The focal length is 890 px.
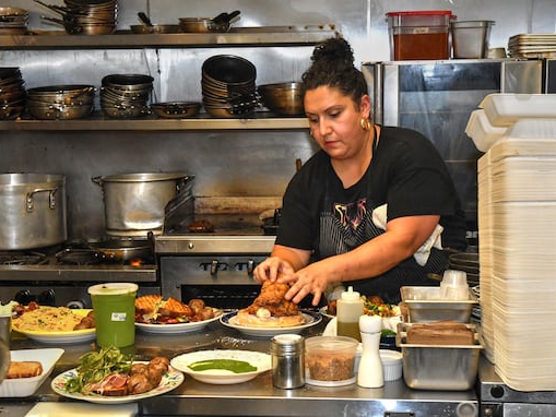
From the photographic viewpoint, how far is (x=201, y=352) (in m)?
2.72

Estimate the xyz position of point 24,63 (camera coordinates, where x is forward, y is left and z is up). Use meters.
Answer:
(5.68, 1.63, 0.93)

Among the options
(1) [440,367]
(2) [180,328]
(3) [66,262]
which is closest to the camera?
(1) [440,367]

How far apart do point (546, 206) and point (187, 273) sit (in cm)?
284

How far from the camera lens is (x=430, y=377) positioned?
238cm

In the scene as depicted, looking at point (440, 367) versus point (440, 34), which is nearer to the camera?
point (440, 367)

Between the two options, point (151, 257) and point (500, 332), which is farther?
point (151, 257)

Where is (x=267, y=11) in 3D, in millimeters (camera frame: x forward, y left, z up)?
(5546, 68, 1232)

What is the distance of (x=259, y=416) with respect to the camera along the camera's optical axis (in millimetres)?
2369

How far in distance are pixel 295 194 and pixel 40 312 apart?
1133 mm

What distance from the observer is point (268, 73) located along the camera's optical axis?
18.4 feet

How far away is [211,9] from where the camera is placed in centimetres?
559

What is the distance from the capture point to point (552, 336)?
2339 mm

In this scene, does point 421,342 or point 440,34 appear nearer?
point 421,342

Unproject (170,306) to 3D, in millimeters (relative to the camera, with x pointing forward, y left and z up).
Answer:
(3104, 375, -342)

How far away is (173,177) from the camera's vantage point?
5.28 metres

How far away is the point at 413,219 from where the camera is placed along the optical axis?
333 cm

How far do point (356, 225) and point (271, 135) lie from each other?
2199mm

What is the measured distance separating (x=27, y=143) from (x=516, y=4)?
10.5 ft

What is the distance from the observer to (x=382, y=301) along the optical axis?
3.24m

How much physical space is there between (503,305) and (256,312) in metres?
0.93

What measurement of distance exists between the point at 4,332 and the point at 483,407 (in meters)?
1.38

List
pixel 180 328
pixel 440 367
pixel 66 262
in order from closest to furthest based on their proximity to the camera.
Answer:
pixel 440 367, pixel 180 328, pixel 66 262
